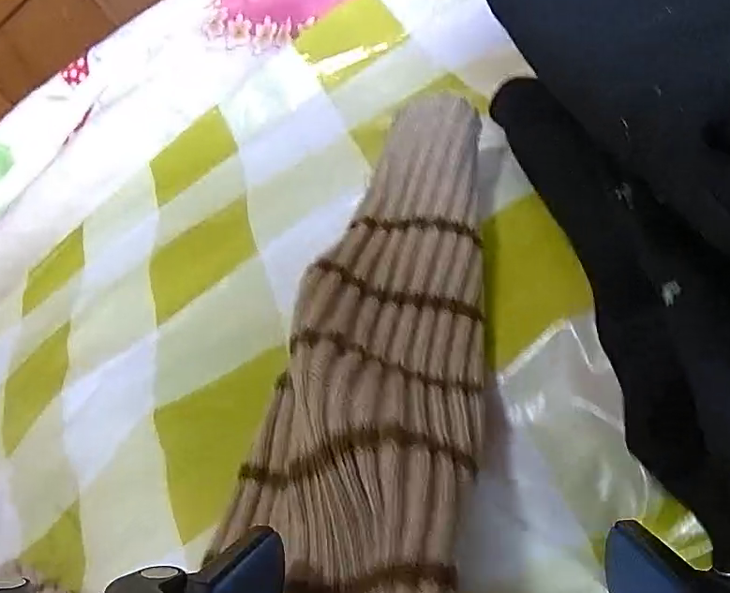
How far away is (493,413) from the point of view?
0.175m

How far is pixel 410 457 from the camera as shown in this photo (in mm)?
156

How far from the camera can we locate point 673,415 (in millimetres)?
132

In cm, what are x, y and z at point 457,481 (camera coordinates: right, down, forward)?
(2.0, 4.1, 15.1)

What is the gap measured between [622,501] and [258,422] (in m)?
0.113

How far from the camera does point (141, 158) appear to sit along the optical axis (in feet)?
1.366

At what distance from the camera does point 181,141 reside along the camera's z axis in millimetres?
400

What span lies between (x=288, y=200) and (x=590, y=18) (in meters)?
0.167

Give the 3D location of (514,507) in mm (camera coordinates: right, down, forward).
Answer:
(34, 48, 152)

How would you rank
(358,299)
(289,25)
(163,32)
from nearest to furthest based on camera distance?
(358,299), (289,25), (163,32)

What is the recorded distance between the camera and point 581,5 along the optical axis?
0.161 metres

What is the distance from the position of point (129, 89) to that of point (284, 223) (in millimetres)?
264

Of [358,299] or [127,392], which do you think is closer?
[358,299]

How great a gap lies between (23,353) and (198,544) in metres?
0.219

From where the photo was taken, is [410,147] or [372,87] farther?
[372,87]

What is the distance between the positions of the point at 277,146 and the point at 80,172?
186mm

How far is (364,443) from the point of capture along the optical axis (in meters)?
0.161

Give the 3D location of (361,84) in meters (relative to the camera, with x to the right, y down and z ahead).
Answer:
(-0.004, -0.107, 0.343)

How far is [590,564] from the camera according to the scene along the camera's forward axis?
0.436 feet

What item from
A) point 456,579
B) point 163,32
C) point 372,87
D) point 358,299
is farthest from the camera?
point 163,32

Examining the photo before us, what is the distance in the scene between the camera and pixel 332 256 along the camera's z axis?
0.696 feet

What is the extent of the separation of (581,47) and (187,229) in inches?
8.67

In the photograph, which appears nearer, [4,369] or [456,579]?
[456,579]
